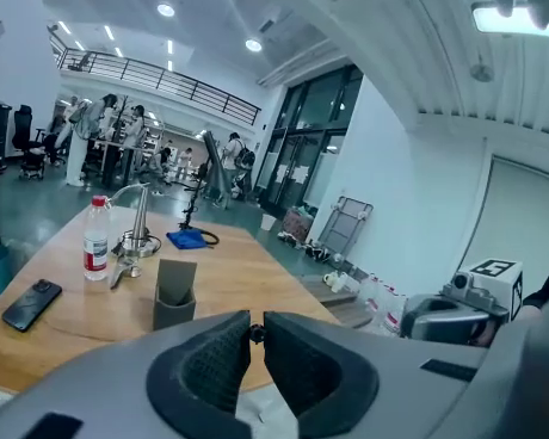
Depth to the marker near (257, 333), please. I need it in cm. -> 9.5 cm from the camera.
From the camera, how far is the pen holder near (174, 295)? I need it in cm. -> Somewhere near 34.1 cm.
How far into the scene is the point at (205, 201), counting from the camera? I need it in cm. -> 386.6 cm, roughly.
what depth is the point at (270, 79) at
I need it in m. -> 5.251 m, roughly.
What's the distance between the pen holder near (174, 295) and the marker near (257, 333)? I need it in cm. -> Around 33.7 cm, point to point.
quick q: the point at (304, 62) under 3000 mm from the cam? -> Nope.
